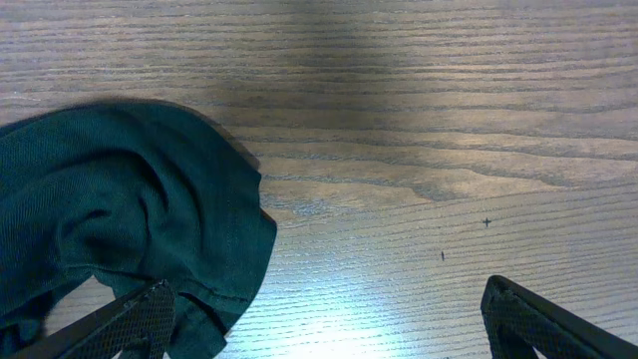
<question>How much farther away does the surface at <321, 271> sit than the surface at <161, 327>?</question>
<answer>It's 114 mm deeper.</answer>
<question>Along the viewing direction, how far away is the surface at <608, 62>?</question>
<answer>Depth: 234 mm.</answer>
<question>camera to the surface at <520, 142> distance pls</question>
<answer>It's about 224 mm away.</answer>
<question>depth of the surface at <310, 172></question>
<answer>That's 211 mm.</answer>
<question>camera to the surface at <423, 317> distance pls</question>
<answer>210 mm.</answer>
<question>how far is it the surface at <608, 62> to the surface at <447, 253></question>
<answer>~186 mm</answer>
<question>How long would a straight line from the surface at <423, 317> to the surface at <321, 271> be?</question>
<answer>73 mm</answer>
